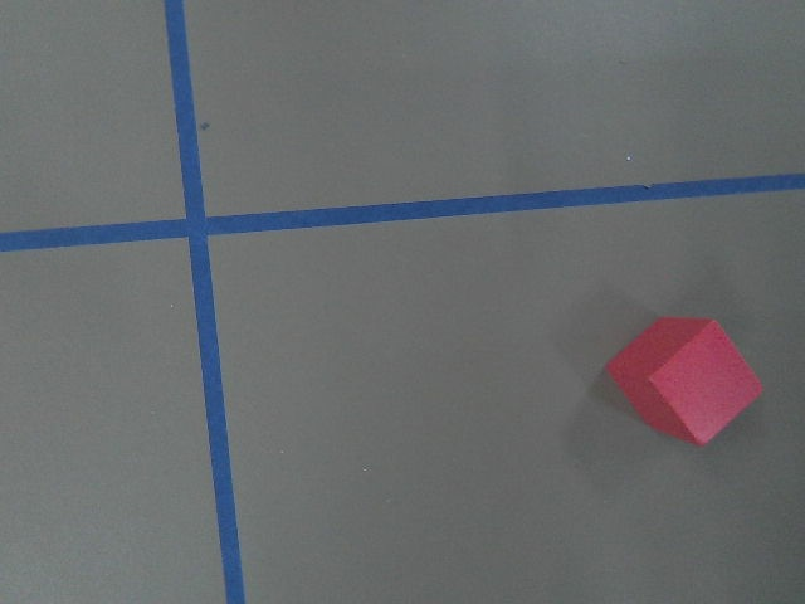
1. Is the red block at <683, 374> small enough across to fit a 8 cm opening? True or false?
true
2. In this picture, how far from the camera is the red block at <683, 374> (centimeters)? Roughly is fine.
31 cm
